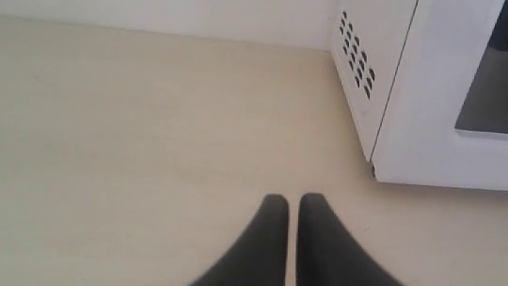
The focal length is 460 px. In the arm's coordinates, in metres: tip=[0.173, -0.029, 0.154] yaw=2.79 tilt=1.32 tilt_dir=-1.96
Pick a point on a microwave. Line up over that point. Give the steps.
Microwave: at (467, 38)
Spot straight below the gripper: below the image
Gap right in the image ≈ 0.118 m
Gap up in the image ≈ 0.213 m
Image right, in the arm's axes = (cos(yaw), sin(yaw)) = (cos(2.79), sin(2.79)) = (-0.939, 0.344)
Image up, in the arm's axes = (-sin(yaw), cos(yaw)) = (-0.344, -0.939)
Move = gap right × image right + gap up × image up = 0.118 × (-0.939, 0.344) + 0.213 × (-0.344, -0.939) = (-0.184, -0.159) m
Goal = tip + move = (0.173, -0.029) + (-0.184, -0.159) = (-0.011, -0.188) m
Length of the move = √((-0.184)² + (-0.159)²) = 0.243 m
Lined up before the move (within 0.02 m)? 0.243 ≥ 0.02, so no
